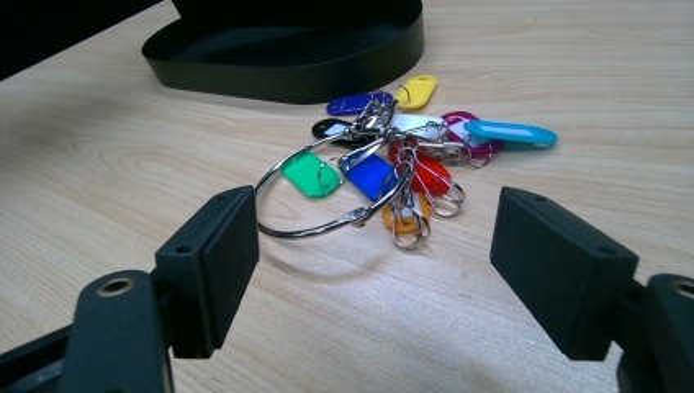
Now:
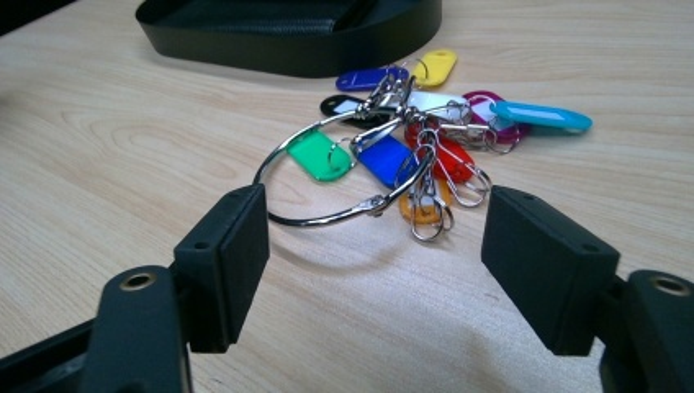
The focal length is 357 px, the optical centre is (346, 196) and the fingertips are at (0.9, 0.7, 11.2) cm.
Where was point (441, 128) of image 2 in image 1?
[420, 146]
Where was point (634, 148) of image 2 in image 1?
[595, 159]
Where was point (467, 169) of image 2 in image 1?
[443, 182]
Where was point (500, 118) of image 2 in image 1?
[473, 136]
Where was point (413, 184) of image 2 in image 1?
[393, 196]
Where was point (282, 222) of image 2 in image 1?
[275, 236]
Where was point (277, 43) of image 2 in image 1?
[272, 73]
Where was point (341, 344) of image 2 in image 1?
[329, 343]
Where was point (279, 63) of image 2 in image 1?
[274, 91]
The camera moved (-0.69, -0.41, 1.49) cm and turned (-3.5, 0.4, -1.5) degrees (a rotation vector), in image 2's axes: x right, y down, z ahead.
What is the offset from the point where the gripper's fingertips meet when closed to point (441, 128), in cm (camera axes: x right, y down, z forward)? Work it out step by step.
Same point in image 1: (420, 146)
Lens distortion: small
Without the rotation = (420, 146) rotated by (3.5, -0.4, 1.5) degrees = (420, 126)
Disparity in x = 420 − 441 = -21 px
Pixels from centre = 420 − 346 = 74 px
Depth = (focal length × move right − pixels from centre × move ahead) / disparity = (357 × (-0.69) − 74 × 1.49) / (-21) = (-246.33 − 110.26) / (-21) = -356.59 / (-21) = 17.0 cm
Right of the camera = (x − centre x) × depth / focal length = (441 − 346) × 17.0 / 357 = 4.5 cm
Down from the camera = (y − centre y) × depth / focal length = (128 − 196) × 17.0 / 357 = -3.2 cm
From the fingertips = (right, down, depth) − fingertips = (4.5, -3.2, 17.0) − (0.9, 0.7, 11.2) = (3.6, -3.9, 5.8) cm
Would the fingertips close on that exact spot? no
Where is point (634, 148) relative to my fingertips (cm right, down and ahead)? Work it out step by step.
Same point in image 1: (595, 159)
Lens distortion: small
Without the rotation = (595, 159) rotated by (3.5, -0.4, 1.5) degrees = (594, 144)
Disparity in x = 594 − 634 = -40 px
Pixels from centre = 594 − 346 = 248 px
Depth = (focal length × move right − pixels from centre × move ahead) / disparity = (357 × (-0.69) − 248 × 1.49) / (-40) = (-246.33 − 369.52) / (-40) = -615.85 / (-40) = 15.4 cm
Right of the camera ≈ 12.6 cm
Down from the camera ≈ -2.1 cm
From the fingertips = (right, down, depth) − fingertips = (12.6, -2.1, 15.4) − (0.9, 0.7, 11.2) = (11.7, -2.8, 4.2) cm
Would the fingertips close on that exact spot? no
